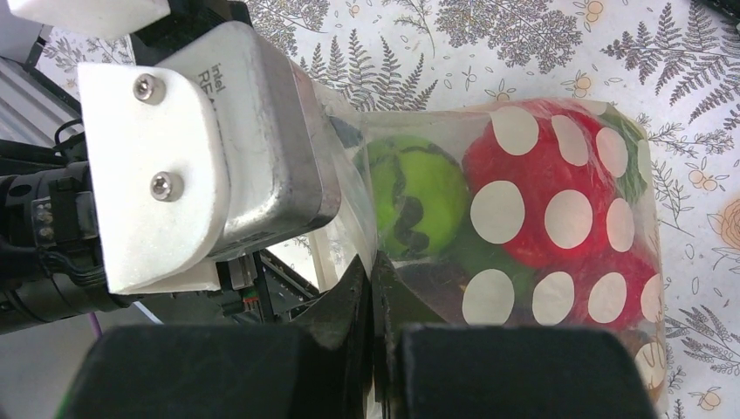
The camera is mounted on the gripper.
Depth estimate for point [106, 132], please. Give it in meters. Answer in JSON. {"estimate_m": 0.078}
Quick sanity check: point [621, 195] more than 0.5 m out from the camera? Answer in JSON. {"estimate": false}
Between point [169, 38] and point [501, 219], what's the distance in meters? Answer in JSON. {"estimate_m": 0.143}
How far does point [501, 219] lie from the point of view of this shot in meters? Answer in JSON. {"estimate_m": 0.173}
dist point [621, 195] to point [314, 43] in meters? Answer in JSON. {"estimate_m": 0.295}
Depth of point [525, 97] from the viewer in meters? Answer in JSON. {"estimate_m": 0.307}
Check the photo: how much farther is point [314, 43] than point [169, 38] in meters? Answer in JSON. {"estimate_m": 0.281}
